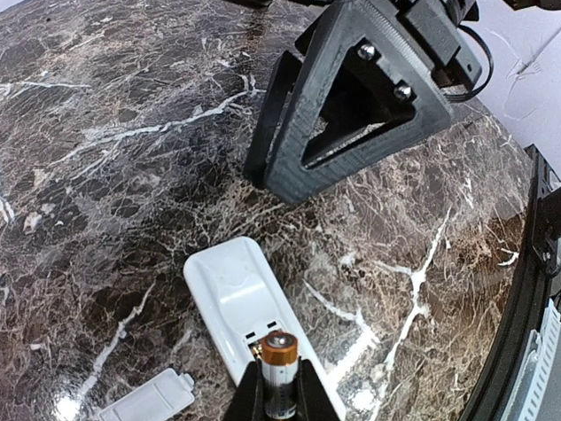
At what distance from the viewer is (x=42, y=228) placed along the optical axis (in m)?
0.16

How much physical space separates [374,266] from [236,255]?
108 mm

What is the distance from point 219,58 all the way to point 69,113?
0.507 feet

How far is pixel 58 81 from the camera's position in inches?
8.29

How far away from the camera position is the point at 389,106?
0.11 m

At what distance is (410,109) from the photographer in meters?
0.10

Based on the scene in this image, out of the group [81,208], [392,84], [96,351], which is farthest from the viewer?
[81,208]

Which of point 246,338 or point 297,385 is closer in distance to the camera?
point 297,385

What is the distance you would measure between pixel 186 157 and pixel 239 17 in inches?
9.18

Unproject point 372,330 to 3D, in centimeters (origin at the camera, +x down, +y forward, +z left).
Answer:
(8.4, 19.6, -6.5)

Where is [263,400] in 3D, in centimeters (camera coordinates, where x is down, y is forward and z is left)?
(5.6, 7.8, 0.5)

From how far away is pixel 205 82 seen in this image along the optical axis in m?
0.26

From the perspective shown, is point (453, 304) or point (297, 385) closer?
point (297, 385)

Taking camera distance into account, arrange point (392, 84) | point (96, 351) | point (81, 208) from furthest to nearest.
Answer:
1. point (81, 208)
2. point (96, 351)
3. point (392, 84)

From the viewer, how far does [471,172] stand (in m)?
0.32

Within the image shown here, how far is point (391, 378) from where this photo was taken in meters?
0.18

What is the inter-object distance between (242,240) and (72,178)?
5.15 inches

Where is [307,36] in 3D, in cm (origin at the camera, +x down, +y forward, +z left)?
(-8.7, 13.5, -1.4)

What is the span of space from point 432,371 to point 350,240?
0.12m

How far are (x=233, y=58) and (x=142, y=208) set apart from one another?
0.611 ft

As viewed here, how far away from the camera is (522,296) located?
0.26 m

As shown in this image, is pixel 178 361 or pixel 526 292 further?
pixel 526 292

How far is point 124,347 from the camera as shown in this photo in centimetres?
14.6
